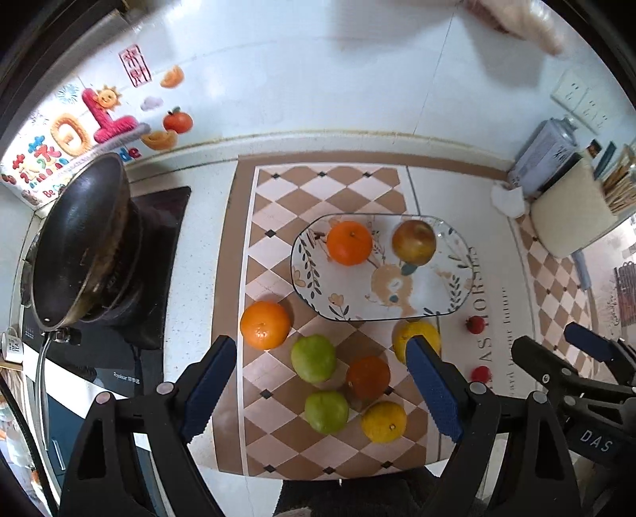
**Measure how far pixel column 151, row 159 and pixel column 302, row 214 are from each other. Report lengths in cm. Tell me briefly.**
36.9 cm

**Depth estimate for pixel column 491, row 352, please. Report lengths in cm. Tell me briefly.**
Approximately 30.9 cm.

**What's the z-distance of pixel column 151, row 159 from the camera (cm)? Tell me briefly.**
Depth: 39.5 cm.

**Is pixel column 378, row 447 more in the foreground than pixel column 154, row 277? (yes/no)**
Yes.

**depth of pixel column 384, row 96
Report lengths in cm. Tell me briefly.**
The depth is 32.0 cm.

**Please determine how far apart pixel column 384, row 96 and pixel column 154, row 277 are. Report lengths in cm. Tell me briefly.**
They're about 49.2 cm apart.

